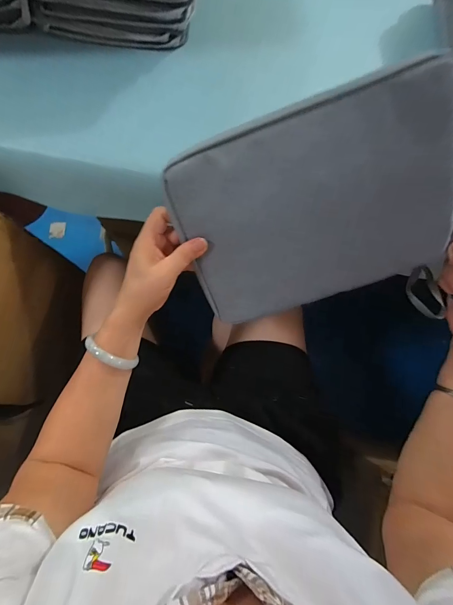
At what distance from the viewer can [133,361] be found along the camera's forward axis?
1.208ft

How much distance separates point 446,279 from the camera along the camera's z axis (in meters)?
0.382

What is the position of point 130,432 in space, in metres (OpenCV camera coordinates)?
(-0.137, 0.178, 0.439)

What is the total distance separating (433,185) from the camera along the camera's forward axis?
1.021ft

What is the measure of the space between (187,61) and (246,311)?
385 mm

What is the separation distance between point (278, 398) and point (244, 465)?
14.7 centimetres

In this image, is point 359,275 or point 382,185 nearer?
point 382,185

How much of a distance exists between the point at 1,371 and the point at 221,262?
422 mm

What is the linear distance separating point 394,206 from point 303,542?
0.309 meters

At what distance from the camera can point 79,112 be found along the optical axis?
1.299ft

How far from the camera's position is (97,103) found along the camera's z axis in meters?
0.400

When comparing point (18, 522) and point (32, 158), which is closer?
point (18, 522)

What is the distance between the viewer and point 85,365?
350 millimetres

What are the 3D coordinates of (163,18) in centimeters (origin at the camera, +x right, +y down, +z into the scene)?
(-8.7, -39.2, 37.9)

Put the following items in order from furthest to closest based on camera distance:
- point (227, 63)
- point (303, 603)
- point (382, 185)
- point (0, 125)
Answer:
point (227, 63) > point (0, 125) > point (382, 185) > point (303, 603)

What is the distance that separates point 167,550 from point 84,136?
0.480 metres

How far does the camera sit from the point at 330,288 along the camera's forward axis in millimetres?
375

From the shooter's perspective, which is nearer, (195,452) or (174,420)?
(195,452)

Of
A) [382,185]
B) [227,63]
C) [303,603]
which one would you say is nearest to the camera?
[303,603]

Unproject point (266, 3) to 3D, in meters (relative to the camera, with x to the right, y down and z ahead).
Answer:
(0.063, -0.478, 0.450)

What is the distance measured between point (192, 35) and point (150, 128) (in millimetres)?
148

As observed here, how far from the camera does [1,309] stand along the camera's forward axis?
0.464 m

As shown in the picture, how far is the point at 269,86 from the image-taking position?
1.485ft
